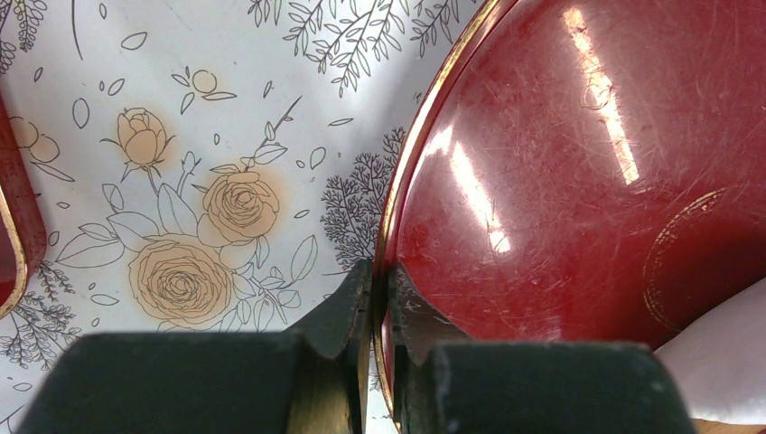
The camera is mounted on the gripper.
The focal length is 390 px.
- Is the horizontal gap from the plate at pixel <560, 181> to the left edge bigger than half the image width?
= yes
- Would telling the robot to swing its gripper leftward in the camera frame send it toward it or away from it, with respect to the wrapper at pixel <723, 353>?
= away from it
